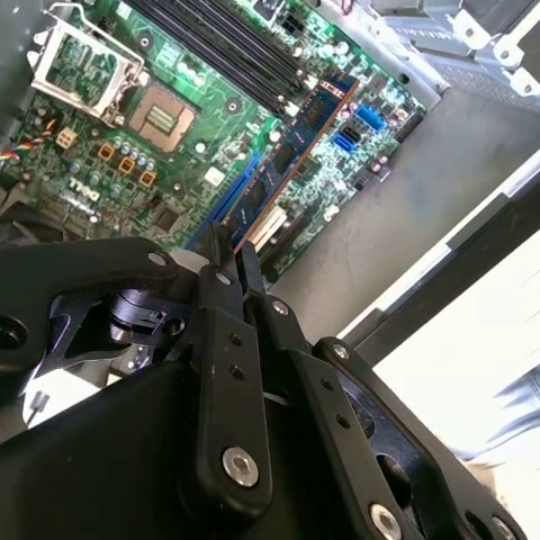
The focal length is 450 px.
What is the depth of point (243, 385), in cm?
8.0
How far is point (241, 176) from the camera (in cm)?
35.1
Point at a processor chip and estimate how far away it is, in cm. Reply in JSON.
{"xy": [163, 117], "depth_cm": 33.1}
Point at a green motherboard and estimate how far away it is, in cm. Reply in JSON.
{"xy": [147, 173], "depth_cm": 34.6}
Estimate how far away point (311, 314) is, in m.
0.328
